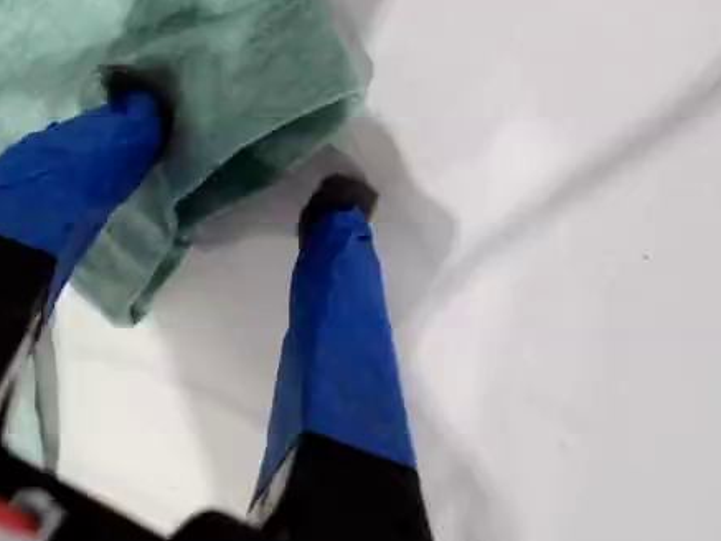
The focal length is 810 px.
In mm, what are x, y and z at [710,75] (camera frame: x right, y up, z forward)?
(57, 32, 138)

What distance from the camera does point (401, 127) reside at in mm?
164

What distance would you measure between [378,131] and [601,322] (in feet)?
0.20

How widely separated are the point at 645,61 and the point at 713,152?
0.065 ft

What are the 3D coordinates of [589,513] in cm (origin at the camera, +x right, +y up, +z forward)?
(5.6, -6.0, 20.5)

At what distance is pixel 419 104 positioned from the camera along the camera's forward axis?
16.0cm

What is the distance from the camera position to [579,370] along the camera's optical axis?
182mm

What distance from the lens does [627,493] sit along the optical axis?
197mm

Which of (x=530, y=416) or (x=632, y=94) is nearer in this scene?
(x=632, y=94)

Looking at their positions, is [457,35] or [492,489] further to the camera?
[492,489]

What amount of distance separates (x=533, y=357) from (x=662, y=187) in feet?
0.17

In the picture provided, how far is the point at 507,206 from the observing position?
165 millimetres

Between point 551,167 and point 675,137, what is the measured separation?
22mm

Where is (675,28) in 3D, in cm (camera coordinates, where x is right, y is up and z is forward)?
(5.1, 3.9, 13.6)

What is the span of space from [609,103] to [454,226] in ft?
0.13

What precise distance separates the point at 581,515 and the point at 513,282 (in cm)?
7.0

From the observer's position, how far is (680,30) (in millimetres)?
136

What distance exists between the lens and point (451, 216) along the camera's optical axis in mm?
172

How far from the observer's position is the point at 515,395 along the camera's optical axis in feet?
0.63

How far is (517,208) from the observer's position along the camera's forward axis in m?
0.17
